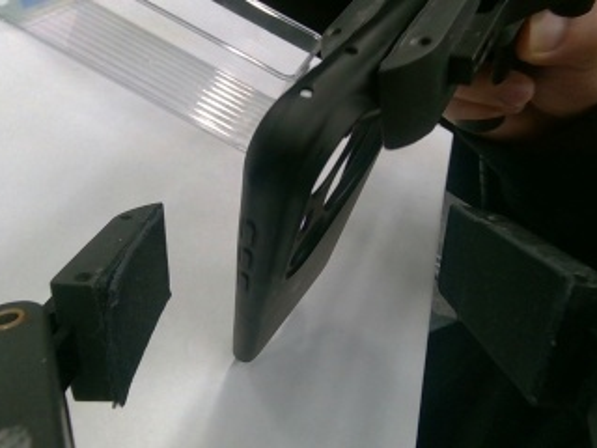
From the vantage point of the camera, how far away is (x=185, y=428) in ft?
0.59

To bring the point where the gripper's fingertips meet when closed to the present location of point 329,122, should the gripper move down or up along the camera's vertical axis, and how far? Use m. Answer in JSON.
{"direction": "up", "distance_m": 0.027}

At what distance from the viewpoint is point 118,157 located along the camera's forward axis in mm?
265

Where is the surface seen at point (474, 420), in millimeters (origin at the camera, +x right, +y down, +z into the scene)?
(104, 117, 249)

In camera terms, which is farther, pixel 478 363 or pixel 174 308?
pixel 478 363

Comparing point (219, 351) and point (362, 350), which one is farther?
point (362, 350)

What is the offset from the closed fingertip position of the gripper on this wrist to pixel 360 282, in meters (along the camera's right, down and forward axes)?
(0.043, 0.039, 0.173)

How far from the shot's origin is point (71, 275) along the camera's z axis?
0.209 feet

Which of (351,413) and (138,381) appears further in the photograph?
(351,413)

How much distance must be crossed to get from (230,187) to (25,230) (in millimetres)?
133

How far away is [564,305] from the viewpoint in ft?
0.25

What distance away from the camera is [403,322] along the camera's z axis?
0.917 ft

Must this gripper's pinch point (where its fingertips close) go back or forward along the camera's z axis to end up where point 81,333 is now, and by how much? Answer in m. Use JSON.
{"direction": "back", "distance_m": 0.047}

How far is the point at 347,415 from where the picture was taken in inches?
8.63

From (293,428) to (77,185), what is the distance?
0.19 metres

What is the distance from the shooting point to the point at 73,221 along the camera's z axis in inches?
8.77

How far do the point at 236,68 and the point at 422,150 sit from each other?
0.21 m

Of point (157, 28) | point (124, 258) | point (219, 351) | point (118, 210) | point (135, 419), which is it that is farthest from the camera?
point (157, 28)

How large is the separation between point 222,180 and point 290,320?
4.51 inches

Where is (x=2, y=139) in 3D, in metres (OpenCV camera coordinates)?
(-0.185, -0.053, 0.237)

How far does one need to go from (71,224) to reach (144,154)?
0.08m

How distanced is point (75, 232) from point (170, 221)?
0.183 feet

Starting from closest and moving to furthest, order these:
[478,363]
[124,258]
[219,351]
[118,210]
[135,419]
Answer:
1. [124,258]
2. [135,419]
3. [219,351]
4. [118,210]
5. [478,363]

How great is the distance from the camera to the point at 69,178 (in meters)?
0.24

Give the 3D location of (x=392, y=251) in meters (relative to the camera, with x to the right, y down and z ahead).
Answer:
(0.072, 0.021, 0.321)

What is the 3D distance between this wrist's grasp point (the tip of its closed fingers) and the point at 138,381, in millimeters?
128

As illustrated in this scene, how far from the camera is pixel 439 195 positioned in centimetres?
39.9
